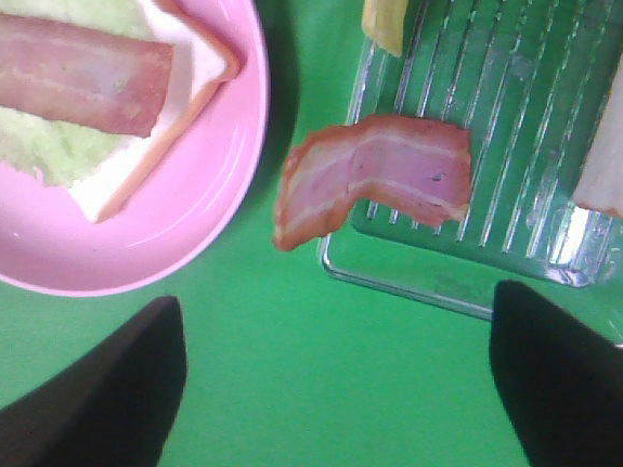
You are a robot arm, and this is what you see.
### Pretend the robot grabs the tray at (518, 28) and brings it to the strip. Does the gripper carry it left or right in the frame?
Left.

### Quick question: up or down in the image to get the gripper away from the tray at (518, 28)?
Down.

